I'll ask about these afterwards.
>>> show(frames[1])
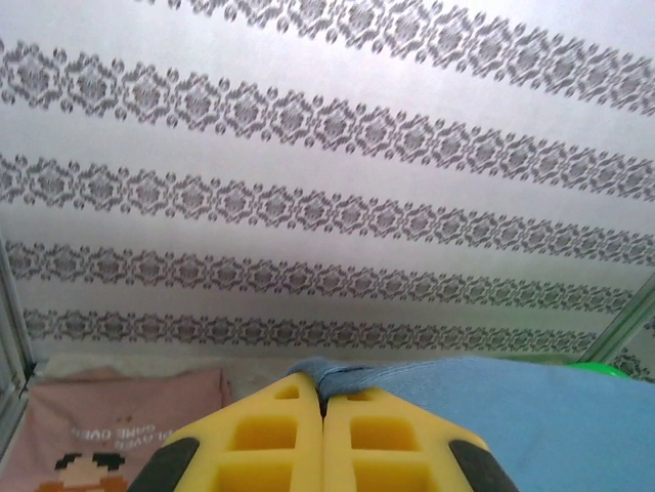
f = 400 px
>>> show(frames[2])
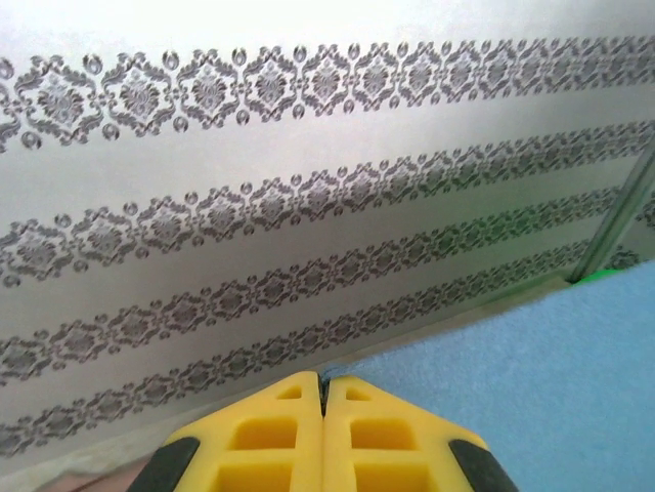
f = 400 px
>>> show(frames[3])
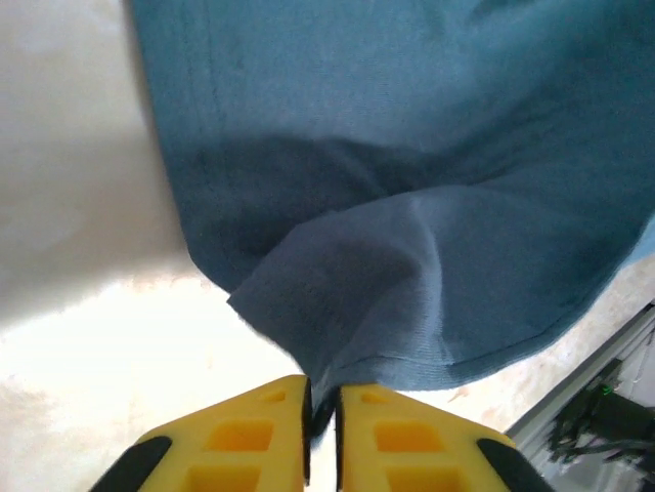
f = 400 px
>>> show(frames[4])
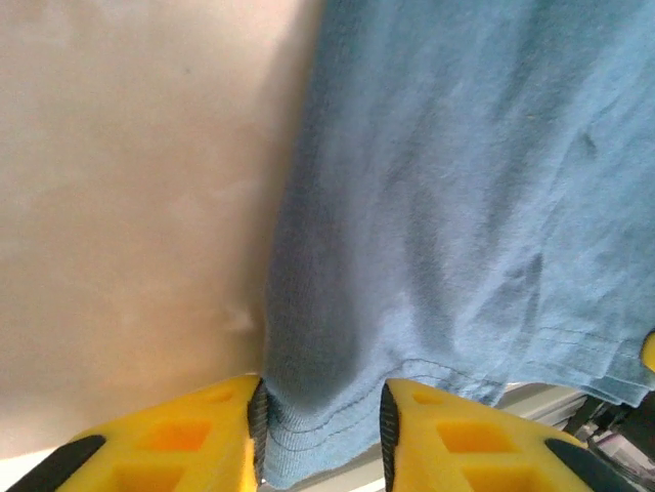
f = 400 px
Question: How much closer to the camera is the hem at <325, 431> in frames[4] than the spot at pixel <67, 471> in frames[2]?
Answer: 16.8 inches

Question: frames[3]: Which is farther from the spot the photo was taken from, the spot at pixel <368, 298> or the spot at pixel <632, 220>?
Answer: The spot at pixel <632, 220>

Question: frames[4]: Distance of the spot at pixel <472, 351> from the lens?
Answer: 5.7 inches

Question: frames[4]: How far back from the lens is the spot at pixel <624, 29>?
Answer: 3.7 inches

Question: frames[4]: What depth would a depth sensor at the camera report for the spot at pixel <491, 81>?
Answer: 3.4 inches

